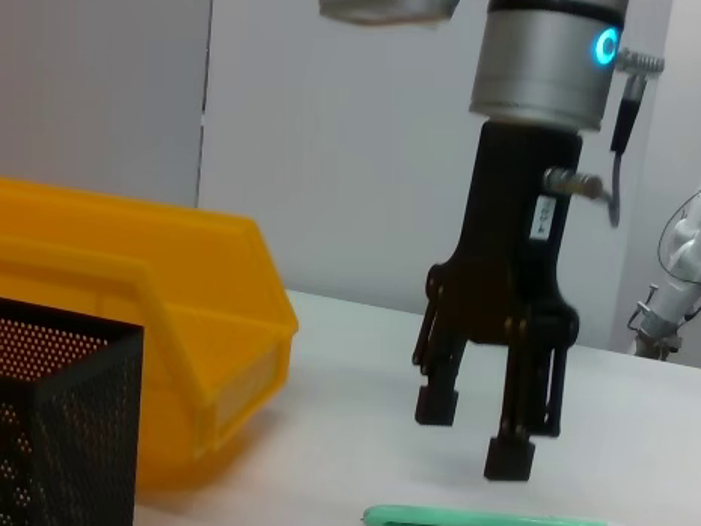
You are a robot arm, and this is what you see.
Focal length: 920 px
What distance separates the spot at (305, 474) from the camera? Reply in plain English.
From the viewpoint of this photo, the spot at (305, 474) is 494 mm away.
how far is it the spot at (293, 424) to the spot at (400, 208)
Reply in plain English.
distance from the spot at (293, 424) to the spot at (400, 208) is roughly 329 mm
Give me the difference in range between the spot at (374, 39) and the spot at (560, 175), the first being farther. Reply in plain English.
How much farther the spot at (374, 39) is than the spot at (560, 175) from the camera: 420 mm.
Compute the depth of the spot at (293, 279) in camera coordinates. Reply in plain English.
Measured from the camera, the spot at (293, 279) is 873 mm away.
In the actual world, the spot at (374, 39) is how far from the spot at (561, 288)? Reply in plain English.
The distance from the spot at (374, 39) to the spot at (561, 288) is 277 mm.
Where along the depth axis is the spot at (400, 208), counting from the camera? Reply in plain English.
As far as I can tell, the spot at (400, 208) is 840 mm from the camera.
Distance of the spot at (293, 424) from the lens? Reply in plain English.
As far as I can tell, the spot at (293, 424) is 557 mm from the camera.
